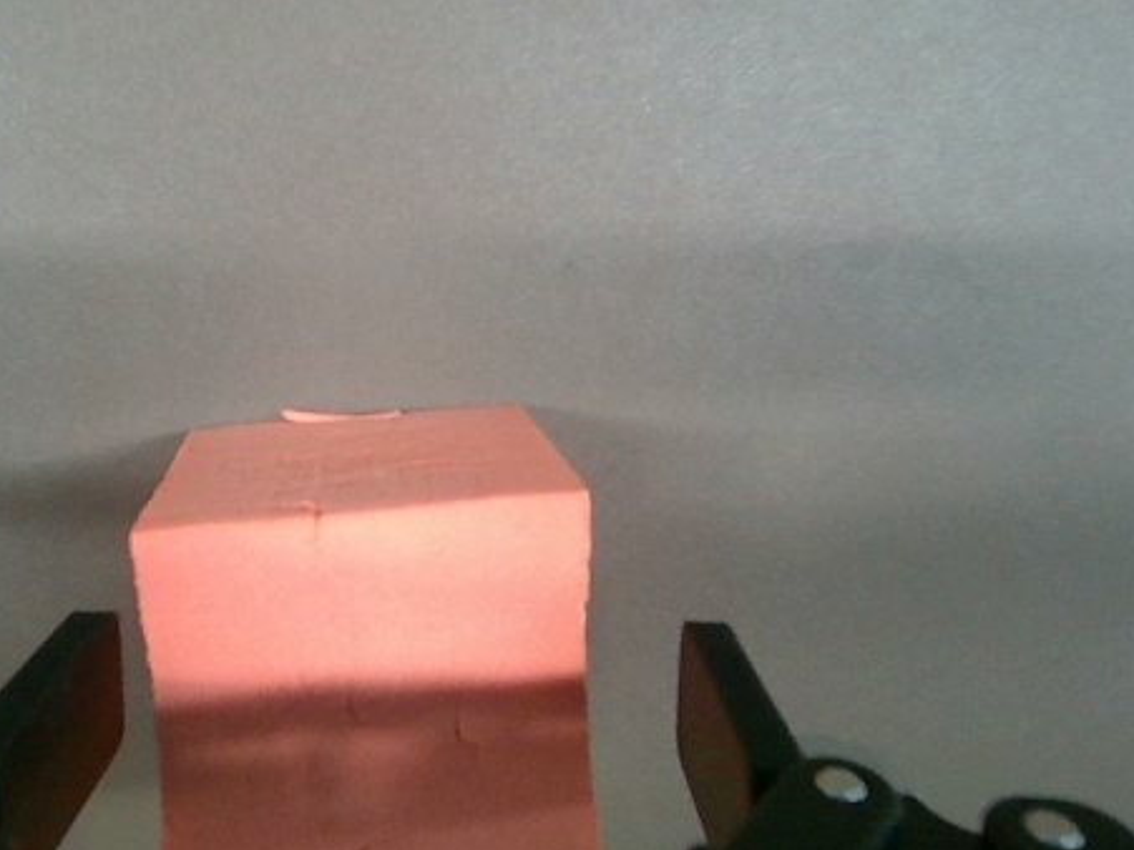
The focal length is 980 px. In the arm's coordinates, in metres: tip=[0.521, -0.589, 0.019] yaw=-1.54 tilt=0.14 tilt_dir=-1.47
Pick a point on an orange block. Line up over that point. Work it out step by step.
Orange block: pixel (368, 640)
Going straight down, the gripper lands at: (401, 678)
Gap right in the image: about -0.007 m
Gap up in the image: about 0.023 m
Image right, in the arm's axes = (cos(yaw), sin(yaw)) = (cos(-1.54), sin(-1.54)) = (0.031, -1.000)
Image up, in the arm's axes = (-sin(yaw), cos(yaw)) = (1.000, 0.031)
Move = gap right * image right + gap up * image up = -0.007 * (0.031, -1.000) + 0.023 * (1.000, 0.031) = (0.023, 0.008) m
Goal = tip + move = (0.521, -0.589) + (0.023, 0.008) = (0.544, -0.581) m
Length of the move = sqrt(0.023^2 + 0.008^2) = 0.024 m
Lined up before moving (within 0.02 m)? 0.024 >= 0.02, so no
